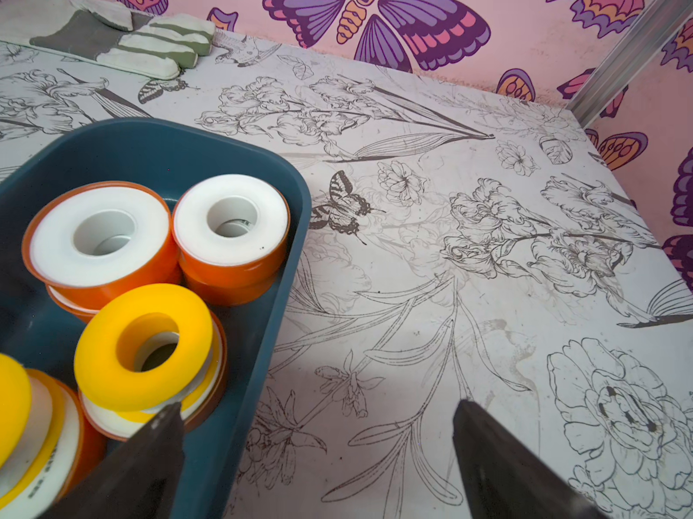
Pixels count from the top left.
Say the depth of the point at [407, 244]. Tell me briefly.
Approximately 27.6 cm.
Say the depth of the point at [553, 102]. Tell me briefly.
Approximately 53.4 cm.
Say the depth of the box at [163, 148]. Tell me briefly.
Approximately 20.4 cm.
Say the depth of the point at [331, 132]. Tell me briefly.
Approximately 34.2 cm.
